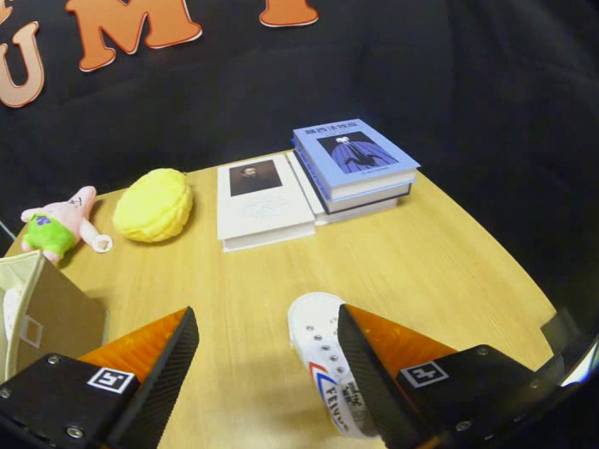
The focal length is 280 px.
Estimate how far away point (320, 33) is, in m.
0.644
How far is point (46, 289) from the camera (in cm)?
25.1
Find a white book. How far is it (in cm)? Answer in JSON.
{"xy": [263, 208], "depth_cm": 50.7}
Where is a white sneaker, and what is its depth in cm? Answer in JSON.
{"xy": [312, 311], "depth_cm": 30.1}
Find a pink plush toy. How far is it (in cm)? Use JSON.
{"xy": [57, 221], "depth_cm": 48.9}
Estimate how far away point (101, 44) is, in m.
0.582
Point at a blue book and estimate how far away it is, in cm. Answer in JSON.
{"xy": [357, 163], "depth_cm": 45.0}
